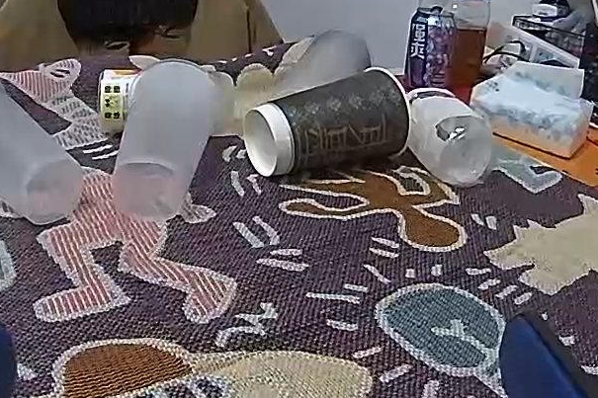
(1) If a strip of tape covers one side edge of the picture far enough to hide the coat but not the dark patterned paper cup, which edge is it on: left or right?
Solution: left
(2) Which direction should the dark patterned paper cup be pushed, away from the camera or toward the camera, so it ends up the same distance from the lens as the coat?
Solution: away from the camera
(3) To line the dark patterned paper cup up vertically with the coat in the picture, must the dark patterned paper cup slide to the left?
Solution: yes
